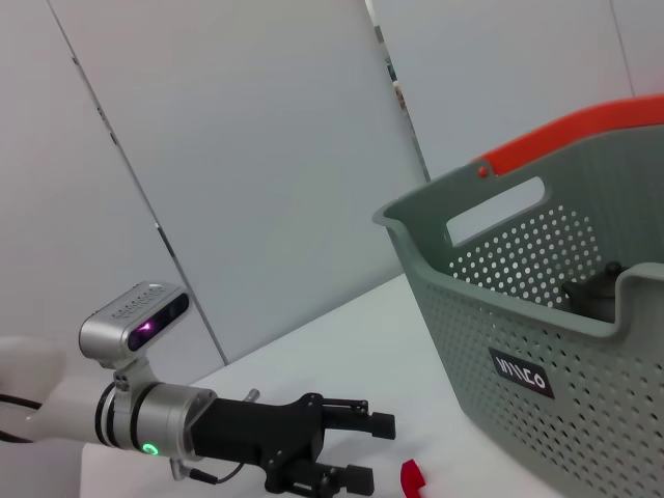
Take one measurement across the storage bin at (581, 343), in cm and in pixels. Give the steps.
Actual size ≈ 27.9 cm
Edge pixels: (518, 140), (518, 462)
Size in pixels = 462 - 140 = 322 px
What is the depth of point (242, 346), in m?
0.886
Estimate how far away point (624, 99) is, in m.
0.547
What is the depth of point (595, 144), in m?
0.573
